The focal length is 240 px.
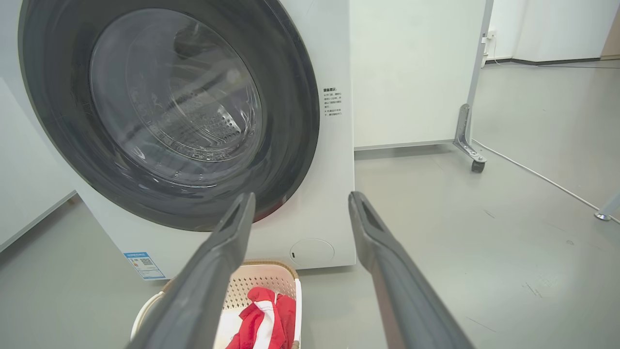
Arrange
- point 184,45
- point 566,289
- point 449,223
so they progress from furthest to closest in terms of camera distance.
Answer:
point 449,223 → point 566,289 → point 184,45

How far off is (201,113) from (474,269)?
2.491 ft

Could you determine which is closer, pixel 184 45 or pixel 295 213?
pixel 184 45

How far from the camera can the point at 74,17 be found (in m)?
0.33

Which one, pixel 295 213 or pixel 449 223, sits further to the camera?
pixel 449 223

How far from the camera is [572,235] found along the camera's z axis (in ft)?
2.17

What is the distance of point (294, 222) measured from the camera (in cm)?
55.4

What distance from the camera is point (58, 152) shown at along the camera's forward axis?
43.8 cm

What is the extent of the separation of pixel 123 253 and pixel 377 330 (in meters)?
0.64

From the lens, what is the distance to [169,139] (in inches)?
19.42

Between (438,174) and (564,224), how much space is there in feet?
1.45

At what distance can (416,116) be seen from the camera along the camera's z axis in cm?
106.5

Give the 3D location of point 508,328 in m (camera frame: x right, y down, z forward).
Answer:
(0.425, 0.287, 0.490)

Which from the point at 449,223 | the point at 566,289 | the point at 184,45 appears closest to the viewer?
the point at 184,45

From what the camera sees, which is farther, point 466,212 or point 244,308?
point 466,212

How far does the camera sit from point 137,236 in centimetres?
56.6

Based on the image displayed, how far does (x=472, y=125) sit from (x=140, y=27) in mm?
1267

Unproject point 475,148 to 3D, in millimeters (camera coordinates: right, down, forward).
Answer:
(844, -231, 1197)

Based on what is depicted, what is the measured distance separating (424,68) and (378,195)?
1.805 feet

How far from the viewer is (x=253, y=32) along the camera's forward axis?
35.4 centimetres

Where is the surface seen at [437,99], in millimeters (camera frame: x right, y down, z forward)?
(553, -407, 1027)

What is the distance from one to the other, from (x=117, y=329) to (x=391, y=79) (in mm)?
1239

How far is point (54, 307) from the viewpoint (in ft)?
2.28
